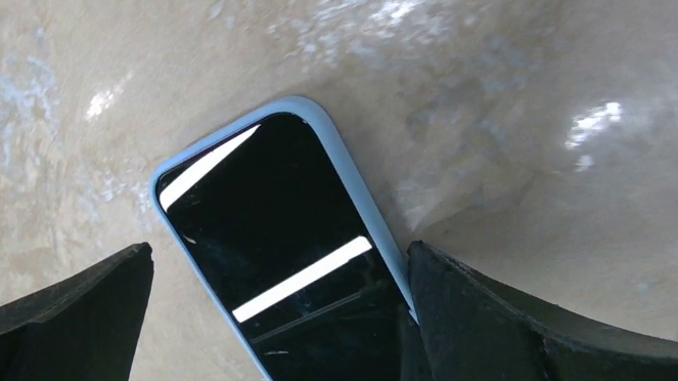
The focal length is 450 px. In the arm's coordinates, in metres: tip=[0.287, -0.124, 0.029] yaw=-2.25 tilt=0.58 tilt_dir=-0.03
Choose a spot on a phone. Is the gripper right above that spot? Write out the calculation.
Phone: at (262, 198)
Going straight down, the gripper lands at: (285, 262)
Offset right in the image ~ -0.007 m
Offset up in the image ~ 0.024 m
Image right, in the arm's axes = (cos(yaw), sin(yaw)) = (cos(-2.25), sin(-2.25)) = (-0.628, -0.778)
Image up, in the arm's axes = (-sin(yaw), cos(yaw)) = (0.778, -0.628)
Move = offset right * image right + offset up * image up = -0.007 * (-0.628, -0.778) + 0.024 * (0.778, -0.628) = (0.023, -0.010) m
New position = tip + move = (0.287, -0.124) + (0.023, -0.010) = (0.310, -0.134) m
Length of the move = sqrt(0.023**2 + (-0.010)**2) = 0.025 m
Lined up (within 0.02 m)? 0.025 >= 0.02, so no
